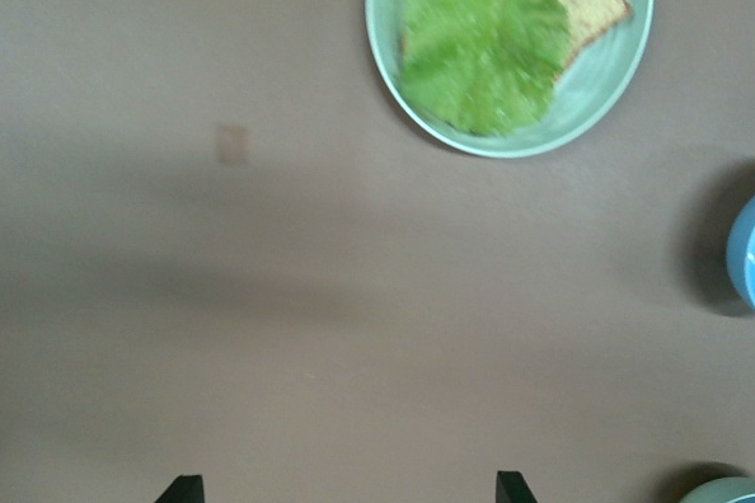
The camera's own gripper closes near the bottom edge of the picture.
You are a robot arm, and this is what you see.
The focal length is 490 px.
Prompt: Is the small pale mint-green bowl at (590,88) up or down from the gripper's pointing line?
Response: up

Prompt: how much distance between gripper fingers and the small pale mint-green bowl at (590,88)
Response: 33.6 cm

